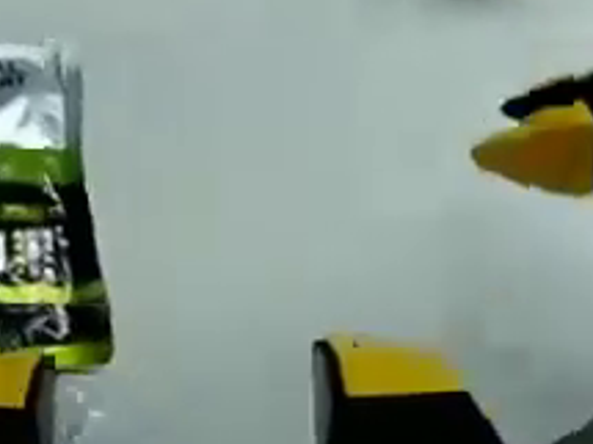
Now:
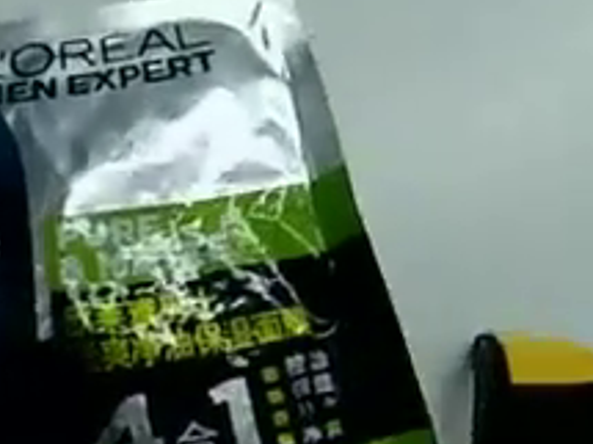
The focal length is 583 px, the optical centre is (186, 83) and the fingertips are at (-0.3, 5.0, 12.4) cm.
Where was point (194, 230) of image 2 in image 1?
out of view
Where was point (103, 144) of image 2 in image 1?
out of view
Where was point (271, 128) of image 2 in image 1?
[49, 118]
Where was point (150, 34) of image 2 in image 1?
out of view
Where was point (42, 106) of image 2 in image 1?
out of view
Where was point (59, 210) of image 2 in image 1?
out of view
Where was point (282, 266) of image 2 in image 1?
[37, 186]
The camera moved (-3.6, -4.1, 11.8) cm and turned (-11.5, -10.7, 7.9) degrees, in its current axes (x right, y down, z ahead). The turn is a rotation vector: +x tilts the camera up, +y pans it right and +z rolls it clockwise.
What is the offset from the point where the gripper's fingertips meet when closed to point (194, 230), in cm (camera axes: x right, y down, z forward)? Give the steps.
Match in image 1: out of view, so can't triangulate
Estimated depth ≈ 13.0 cm
Right of the camera = (x - centre x) * depth / focal length = (194 - 186) * 13.0 / 583 = 0.2 cm
Down from the camera = (y - centre y) * depth / focal length = (230 - 83) * 13.0 / 583 = 3.3 cm
From the fingertips = (right, down, depth) - fingertips = (0.2, 3.3, 13.0) - (-0.3, 5.0, 12.4) = (0.5, -1.7, 0.6) cm
If I closed now, would that point be between the fingertips? maybe
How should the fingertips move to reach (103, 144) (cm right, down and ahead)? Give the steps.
Match in image 1: out of view, so can't triangulate
Estimated depth ≈ 14.2 cm
Right of the camera = (x - centre x) * depth / focal length = (103 - 186) * 14.2 / 583 = -2.0 cm
Down from the camera = (y - centre y) * depth / focal length = (144 - 83) * 14.2 / 583 = 1.5 cm
From the fingertips = (right, down, depth) - fingertips = (-2.0, 1.5, 14.2) - (-0.3, 5.0, 12.4) = (-1.7, -3.5, 1.8) cm
If I closed now, would that point be between the fingertips? no
